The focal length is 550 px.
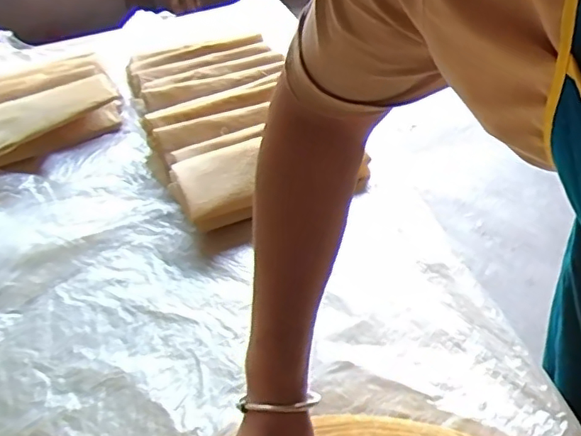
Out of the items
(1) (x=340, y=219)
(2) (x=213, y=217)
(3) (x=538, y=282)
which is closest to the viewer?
(1) (x=340, y=219)

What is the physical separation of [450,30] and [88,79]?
91.6cm

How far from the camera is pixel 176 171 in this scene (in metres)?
0.790

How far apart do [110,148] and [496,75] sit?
756mm

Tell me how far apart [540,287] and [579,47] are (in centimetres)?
140.1

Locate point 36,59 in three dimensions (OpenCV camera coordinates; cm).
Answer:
(-55.4, -34.9, 127.3)

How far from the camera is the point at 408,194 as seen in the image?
1788mm

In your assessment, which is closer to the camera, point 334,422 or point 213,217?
point 334,422

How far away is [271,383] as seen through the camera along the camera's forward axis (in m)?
0.412

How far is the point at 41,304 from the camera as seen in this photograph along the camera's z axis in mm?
711

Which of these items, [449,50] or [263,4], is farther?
[263,4]

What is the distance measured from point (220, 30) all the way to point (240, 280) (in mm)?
876

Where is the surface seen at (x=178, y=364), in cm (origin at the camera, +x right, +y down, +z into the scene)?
(-11.9, 15.8, 61.4)

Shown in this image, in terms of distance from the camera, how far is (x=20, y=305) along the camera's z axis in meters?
0.714

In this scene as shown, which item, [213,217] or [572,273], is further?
[213,217]

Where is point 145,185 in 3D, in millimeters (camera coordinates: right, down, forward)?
(-218, -49, 864)

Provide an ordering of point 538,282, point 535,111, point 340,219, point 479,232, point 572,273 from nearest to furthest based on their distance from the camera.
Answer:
point 535,111, point 340,219, point 572,273, point 538,282, point 479,232

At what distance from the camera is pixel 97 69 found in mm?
1105

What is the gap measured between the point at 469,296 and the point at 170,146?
0.490m

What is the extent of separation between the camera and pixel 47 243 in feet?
2.537

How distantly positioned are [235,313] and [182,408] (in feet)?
0.416

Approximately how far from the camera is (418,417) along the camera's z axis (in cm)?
52.3

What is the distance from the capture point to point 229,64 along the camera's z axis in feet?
3.365
